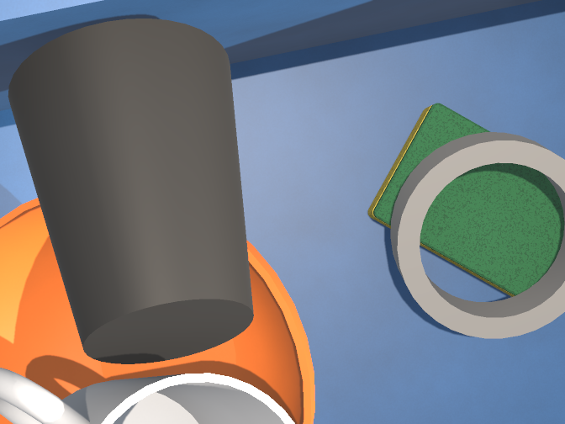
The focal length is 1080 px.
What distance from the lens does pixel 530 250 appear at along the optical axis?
1.784 ft

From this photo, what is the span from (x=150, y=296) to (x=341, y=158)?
0.24m

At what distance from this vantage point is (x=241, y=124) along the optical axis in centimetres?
56.3

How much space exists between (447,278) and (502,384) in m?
0.06

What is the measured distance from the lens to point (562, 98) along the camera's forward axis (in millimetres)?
573

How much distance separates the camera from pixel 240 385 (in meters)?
0.37

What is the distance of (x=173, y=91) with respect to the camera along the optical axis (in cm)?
36.8

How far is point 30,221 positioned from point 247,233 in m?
0.13

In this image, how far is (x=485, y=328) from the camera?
0.52 metres

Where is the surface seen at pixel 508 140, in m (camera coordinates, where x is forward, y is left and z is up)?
(0.501, -0.105, 0.033)

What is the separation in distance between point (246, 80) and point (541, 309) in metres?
0.19

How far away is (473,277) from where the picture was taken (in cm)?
57.0

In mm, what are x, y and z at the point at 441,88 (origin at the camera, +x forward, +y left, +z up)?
(569, -84, 65)

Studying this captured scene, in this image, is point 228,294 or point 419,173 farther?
point 419,173

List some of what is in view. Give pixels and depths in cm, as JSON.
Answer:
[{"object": "cup", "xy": [139, 185], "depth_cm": 35.3}, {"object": "sponge", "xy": [481, 209], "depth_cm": 54.2}]

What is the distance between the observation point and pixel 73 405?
40.9cm
